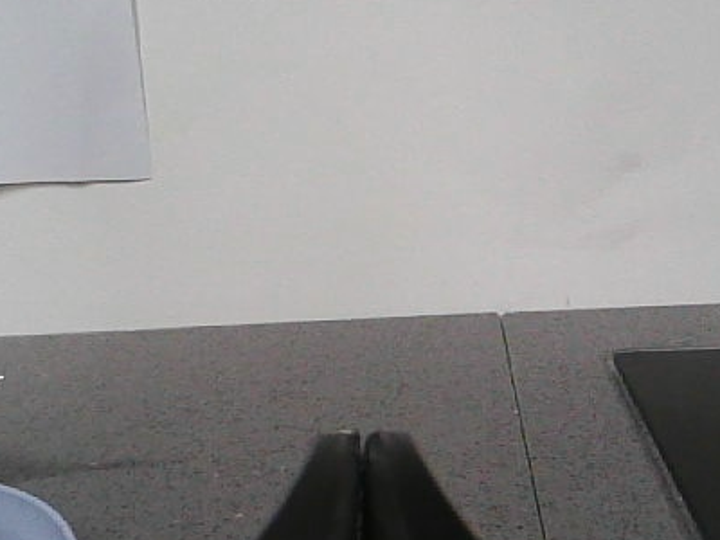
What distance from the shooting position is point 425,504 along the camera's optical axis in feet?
0.316

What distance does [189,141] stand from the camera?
2.055 feet

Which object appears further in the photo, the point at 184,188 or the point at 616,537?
the point at 184,188

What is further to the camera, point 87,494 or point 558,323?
point 558,323

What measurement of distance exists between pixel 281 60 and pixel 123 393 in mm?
242

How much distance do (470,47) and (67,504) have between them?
373mm

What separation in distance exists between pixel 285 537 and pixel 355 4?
1.780ft

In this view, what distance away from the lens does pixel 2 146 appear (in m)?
0.633

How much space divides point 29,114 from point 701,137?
1.491ft

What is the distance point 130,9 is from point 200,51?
0.171ft

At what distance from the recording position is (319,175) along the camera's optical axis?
2.050ft

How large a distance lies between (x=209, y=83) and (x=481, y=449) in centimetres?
32.4

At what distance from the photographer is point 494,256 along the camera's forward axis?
0.629 meters

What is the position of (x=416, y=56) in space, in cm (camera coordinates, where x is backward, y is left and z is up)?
(-59.8, -3.8, 14.2)

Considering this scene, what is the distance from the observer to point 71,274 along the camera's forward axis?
2.173 ft

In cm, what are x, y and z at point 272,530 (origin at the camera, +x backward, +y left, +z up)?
(-9.1, 0.9, -2.6)

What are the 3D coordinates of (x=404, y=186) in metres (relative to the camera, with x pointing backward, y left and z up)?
(-0.622, -0.031, 0.058)

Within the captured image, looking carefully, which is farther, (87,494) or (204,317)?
(204,317)

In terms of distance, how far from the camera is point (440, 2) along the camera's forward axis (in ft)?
1.929

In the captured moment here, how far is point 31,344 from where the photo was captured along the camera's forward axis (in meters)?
0.665

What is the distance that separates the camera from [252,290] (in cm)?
65.1

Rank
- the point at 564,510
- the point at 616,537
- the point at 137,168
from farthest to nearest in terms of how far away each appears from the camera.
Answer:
the point at 137,168, the point at 564,510, the point at 616,537

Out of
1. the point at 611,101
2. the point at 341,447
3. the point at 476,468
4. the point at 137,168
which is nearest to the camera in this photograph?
the point at 341,447
